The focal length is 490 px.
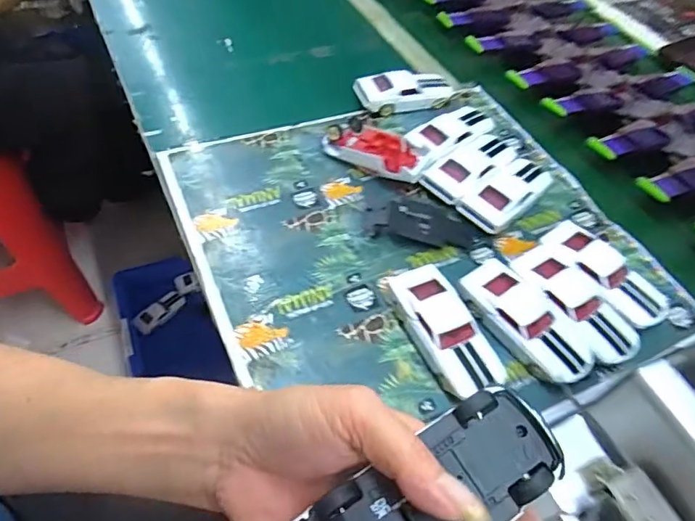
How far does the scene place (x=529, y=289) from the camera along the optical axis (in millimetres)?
463

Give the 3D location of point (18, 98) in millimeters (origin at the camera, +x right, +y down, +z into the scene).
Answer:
(-587, -289, 882)

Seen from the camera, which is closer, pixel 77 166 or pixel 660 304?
pixel 660 304

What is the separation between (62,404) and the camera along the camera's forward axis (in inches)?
10.78

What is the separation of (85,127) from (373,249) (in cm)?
74.2

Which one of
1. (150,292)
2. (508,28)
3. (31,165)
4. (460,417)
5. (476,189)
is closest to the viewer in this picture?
(460,417)

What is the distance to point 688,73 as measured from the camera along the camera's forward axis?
0.775 metres

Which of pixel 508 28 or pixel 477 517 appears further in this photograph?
pixel 508 28

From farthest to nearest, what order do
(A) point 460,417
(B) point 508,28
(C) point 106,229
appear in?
1. (C) point 106,229
2. (B) point 508,28
3. (A) point 460,417

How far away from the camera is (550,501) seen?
307 mm

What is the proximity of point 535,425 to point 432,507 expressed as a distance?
0.070 m

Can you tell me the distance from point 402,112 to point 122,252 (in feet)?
3.875

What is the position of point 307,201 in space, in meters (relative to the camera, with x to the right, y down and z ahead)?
(-0.045, -0.065, 0.548)

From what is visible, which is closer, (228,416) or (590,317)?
(228,416)

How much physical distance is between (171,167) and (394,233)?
265 mm

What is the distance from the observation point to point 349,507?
21.1 cm

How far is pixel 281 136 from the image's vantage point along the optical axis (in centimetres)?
61.1

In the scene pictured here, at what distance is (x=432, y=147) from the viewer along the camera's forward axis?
57.5 cm

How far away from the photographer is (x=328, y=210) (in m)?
0.543

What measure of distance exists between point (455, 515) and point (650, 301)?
0.390m

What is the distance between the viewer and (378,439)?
20.6 cm

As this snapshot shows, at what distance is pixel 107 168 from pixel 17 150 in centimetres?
16.0

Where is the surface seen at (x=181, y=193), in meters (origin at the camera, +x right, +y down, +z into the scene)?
(-0.182, -0.073, 0.541)
